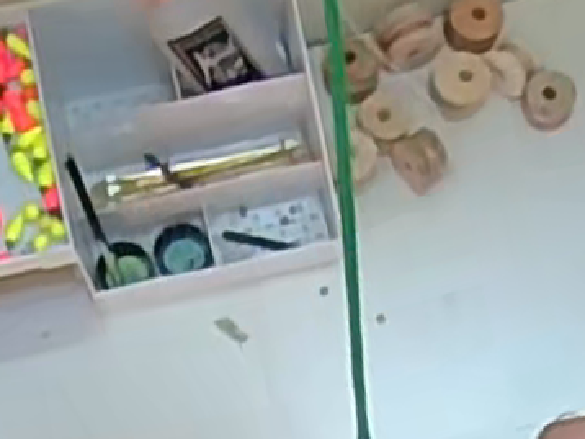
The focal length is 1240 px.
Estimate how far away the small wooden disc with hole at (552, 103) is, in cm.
72.0
